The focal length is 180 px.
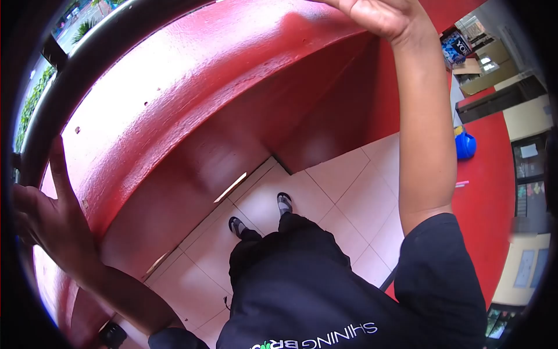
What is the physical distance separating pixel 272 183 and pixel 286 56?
1.238m

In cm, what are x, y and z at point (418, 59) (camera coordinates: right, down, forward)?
(12.9, -11.0, 11.0)

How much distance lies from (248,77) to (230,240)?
51.60 inches

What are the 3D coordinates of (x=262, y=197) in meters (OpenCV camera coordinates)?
(-0.177, 0.181, 1.353)

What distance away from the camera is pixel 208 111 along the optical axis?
0.138m

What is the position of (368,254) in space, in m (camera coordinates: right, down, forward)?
(0.781, 0.770, 1.444)

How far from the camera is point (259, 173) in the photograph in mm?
1354

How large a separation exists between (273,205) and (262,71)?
4.067 ft

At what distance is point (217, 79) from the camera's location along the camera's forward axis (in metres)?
0.145

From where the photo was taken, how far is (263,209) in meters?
1.321

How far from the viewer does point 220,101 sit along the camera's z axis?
0.466ft

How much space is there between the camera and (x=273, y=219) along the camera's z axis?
4.307 ft

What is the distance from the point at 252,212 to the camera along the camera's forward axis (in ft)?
4.252

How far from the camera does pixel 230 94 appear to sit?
0.479 feet

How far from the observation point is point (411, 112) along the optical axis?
0.151 metres
